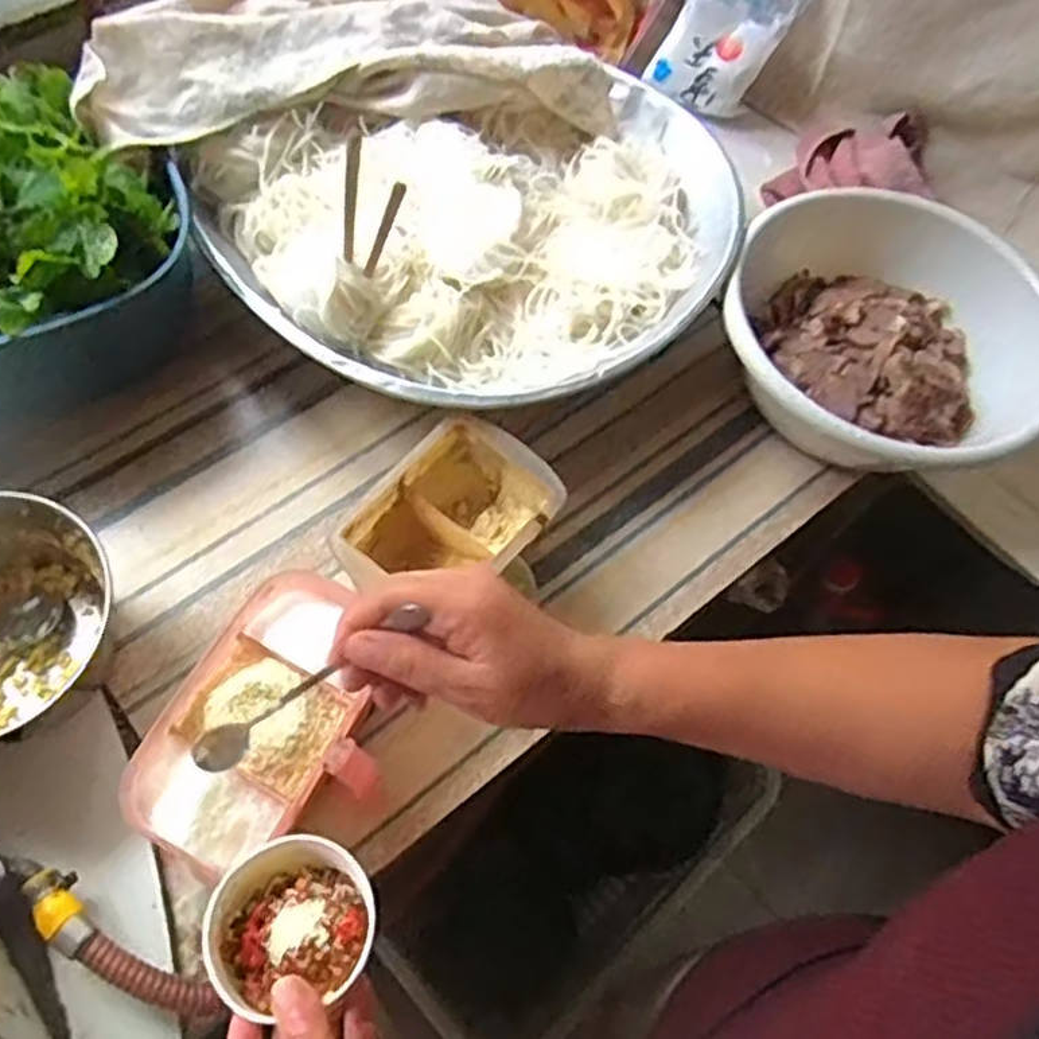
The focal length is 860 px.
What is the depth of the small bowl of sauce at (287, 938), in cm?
44.3
